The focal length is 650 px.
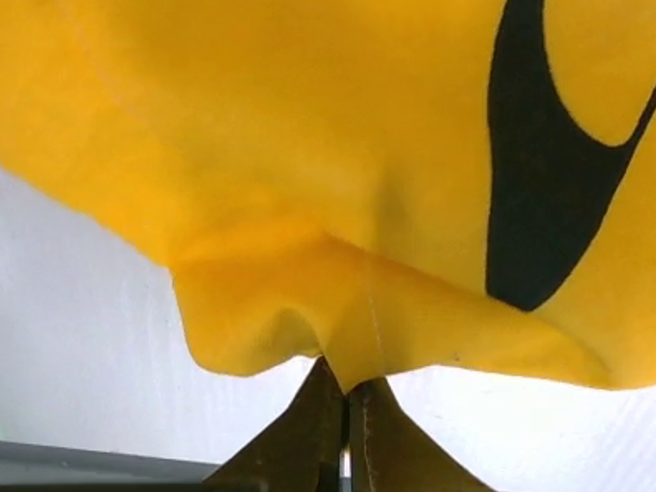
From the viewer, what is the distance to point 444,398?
175mm

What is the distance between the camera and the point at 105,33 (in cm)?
11.7

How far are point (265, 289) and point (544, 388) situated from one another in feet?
0.27

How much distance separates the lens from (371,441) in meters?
0.09

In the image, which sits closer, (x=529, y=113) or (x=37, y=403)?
(x=529, y=113)

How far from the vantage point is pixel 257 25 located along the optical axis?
0.382ft

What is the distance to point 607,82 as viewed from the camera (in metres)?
0.12

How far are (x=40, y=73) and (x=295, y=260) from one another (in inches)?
2.39

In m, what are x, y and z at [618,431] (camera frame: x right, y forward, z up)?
(0.083, 0.180, -0.053)

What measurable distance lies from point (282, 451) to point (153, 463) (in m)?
0.14

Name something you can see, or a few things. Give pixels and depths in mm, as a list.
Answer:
- mat (302,88): 120 mm

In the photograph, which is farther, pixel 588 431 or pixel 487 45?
pixel 588 431

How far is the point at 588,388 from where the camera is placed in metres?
0.16

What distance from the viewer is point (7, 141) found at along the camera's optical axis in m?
0.13

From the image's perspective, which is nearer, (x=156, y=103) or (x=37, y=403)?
(x=156, y=103)

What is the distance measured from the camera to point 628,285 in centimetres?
13.6

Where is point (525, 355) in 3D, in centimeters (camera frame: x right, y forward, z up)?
(4.6, 14.7, -2.5)

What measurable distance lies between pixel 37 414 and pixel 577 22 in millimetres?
182
